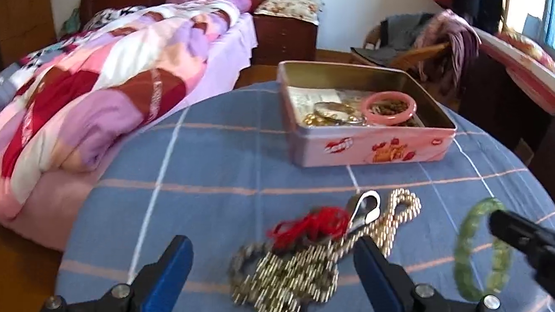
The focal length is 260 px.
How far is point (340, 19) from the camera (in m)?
2.00
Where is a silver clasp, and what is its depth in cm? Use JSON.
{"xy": [363, 206], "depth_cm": 19.8}
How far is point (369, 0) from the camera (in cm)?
182.8
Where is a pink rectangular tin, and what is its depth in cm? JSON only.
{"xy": [314, 146], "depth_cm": 23.1}
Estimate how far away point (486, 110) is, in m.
1.10
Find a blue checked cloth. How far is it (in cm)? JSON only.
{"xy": [212, 174], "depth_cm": 23.0}
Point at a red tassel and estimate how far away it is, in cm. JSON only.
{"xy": [321, 223], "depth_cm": 16.3}
